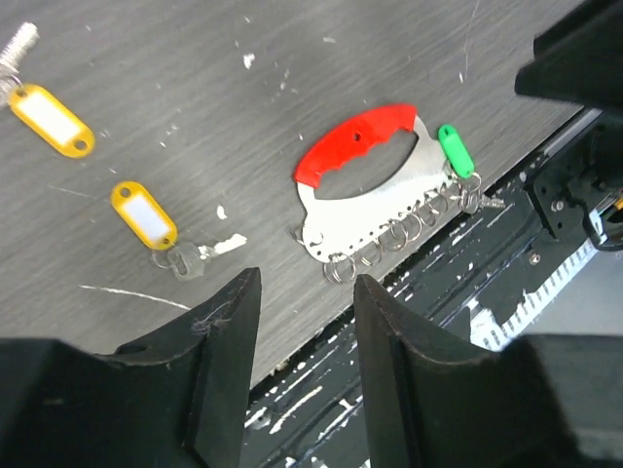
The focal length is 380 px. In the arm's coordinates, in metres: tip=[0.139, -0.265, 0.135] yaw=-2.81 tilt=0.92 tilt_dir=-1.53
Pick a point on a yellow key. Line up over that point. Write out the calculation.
Yellow key: pixel (33, 104)
Going straight down, the gripper lands at: (244, 257)
Gap right in the image ~ -0.123 m
Gap up in the image ~ 0.090 m
Image right, in the arm's axes = (cos(yaw), sin(yaw)) = (cos(-2.81), sin(-2.81)) = (-0.946, -0.326)
Image up, in the arm's axes = (-sin(yaw), cos(yaw)) = (0.326, -0.946)
Move = gap right * image right + gap up * image up = -0.123 * (-0.946, -0.326) + 0.090 * (0.326, -0.946) = (0.146, -0.045) m
New position = tip + move = (0.139, -0.265) + (0.146, -0.045) = (0.285, -0.310) m
Distance to move = sqrt(0.146**2 + (-0.045)**2) = 0.153 m
Already lined up (within 0.02 m)? 0.153 >= 0.02, so no
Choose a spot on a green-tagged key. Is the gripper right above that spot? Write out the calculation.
Green-tagged key: pixel (451, 141)
Going straight down, the gripper lands at: (244, 257)
Gap right in the image ~ 0.172 m
Gap up in the image ~ 0.094 m
Image right, in the arm's axes = (cos(yaw), sin(yaw)) = (cos(-2.81), sin(-2.81)) = (-0.946, -0.326)
Image up, in the arm's axes = (-sin(yaw), cos(yaw)) = (0.326, -0.946)
Move = gap right * image right + gap up * image up = 0.172 * (-0.946, -0.326) + 0.094 * (0.326, -0.946) = (-0.132, -0.145) m
New position = tip + move = (0.139, -0.265) + (-0.132, -0.145) = (0.007, -0.410) m
Distance to move = sqrt((-0.132)**2 + (-0.145)**2) = 0.196 m
Lined up (within 0.02 m)? 0.196 >= 0.02, so no
